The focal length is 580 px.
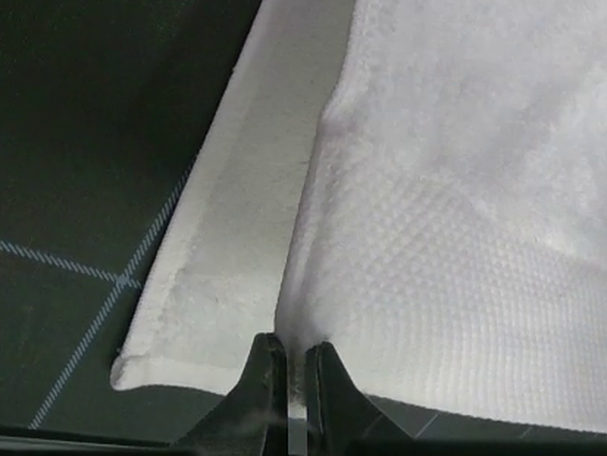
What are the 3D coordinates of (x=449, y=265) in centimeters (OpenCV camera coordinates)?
(4.9, 1.3, 19.4)

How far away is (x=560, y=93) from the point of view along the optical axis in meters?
0.21

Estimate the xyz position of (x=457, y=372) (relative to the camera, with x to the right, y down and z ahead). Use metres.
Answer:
(0.054, 0.050, 0.197)

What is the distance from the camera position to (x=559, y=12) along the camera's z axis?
19.7cm

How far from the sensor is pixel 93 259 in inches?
7.07

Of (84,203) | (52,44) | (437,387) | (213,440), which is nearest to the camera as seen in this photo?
(213,440)

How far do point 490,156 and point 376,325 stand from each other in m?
0.08

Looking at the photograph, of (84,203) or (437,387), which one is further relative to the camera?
(437,387)

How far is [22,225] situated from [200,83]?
6.5 centimetres

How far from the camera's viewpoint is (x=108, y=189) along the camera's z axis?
6.67 inches

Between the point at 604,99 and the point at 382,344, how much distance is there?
13.8cm

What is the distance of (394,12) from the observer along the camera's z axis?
0.548 feet

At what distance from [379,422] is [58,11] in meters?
0.12

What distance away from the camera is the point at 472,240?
20.6cm

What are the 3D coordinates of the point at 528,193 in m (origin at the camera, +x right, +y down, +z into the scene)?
(0.087, -0.013, 0.224)

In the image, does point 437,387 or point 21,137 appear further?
point 437,387

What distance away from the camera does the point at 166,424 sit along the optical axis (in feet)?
0.77

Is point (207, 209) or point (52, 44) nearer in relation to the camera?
point (52, 44)

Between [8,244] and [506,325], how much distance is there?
0.17 meters

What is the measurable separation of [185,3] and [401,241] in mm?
90

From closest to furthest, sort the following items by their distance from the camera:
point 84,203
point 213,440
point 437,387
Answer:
point 213,440, point 84,203, point 437,387

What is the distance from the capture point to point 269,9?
0.16 m

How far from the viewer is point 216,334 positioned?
0.705ft
